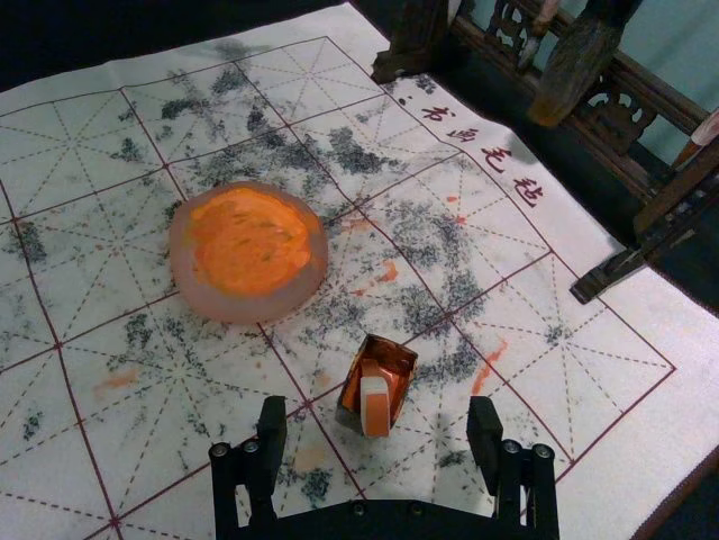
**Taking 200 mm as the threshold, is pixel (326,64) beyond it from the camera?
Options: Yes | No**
Yes

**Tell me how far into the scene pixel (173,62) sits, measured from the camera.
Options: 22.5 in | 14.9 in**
14.9 in

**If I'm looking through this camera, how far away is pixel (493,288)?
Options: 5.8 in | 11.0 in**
11.0 in

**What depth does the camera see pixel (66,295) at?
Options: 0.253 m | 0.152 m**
0.253 m

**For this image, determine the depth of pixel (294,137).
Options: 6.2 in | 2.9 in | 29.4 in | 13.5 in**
13.5 in

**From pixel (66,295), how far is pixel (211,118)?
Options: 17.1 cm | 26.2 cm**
17.1 cm

